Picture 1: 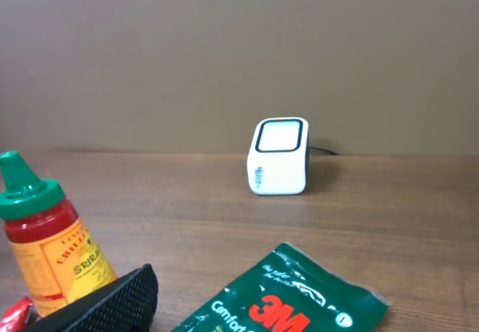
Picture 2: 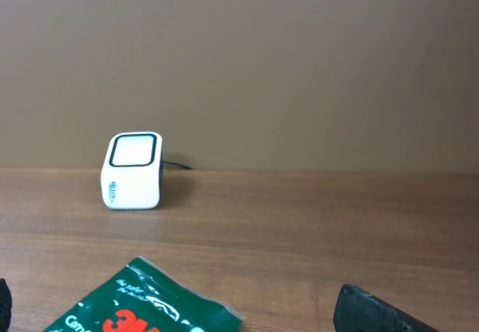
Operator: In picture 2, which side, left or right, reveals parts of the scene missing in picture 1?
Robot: right
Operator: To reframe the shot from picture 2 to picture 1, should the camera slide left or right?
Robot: left
